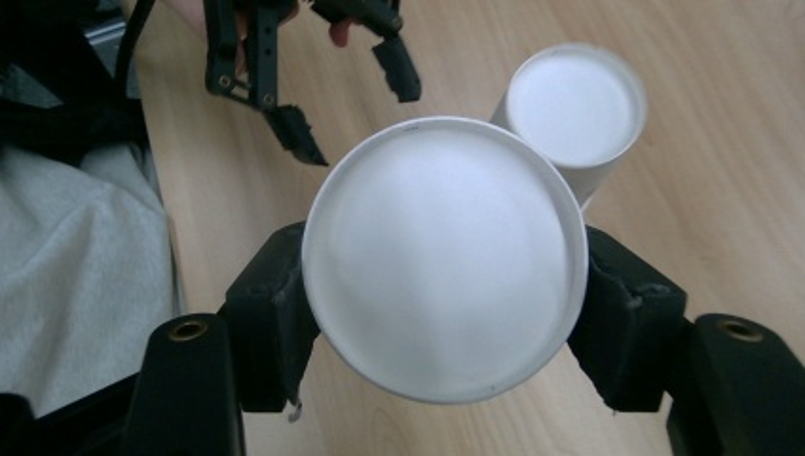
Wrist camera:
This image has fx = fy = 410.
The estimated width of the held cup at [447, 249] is 54 millimeters.
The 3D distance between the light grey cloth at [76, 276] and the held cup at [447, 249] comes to 334 millimeters.
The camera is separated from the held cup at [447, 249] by 80 millimeters.
